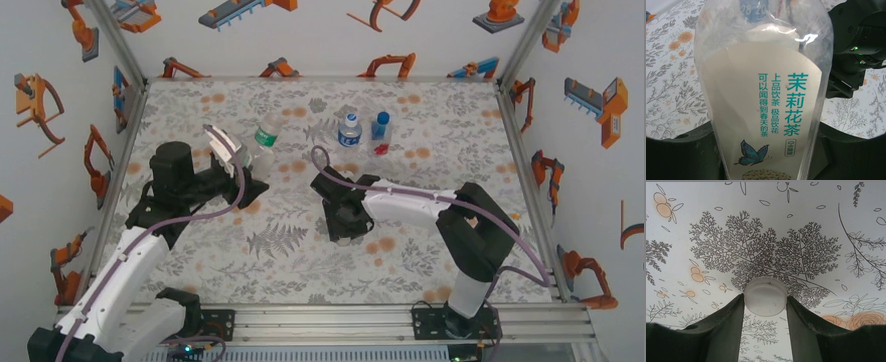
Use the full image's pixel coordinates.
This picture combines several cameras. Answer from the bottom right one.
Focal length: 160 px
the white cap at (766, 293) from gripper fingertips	14 millimetres
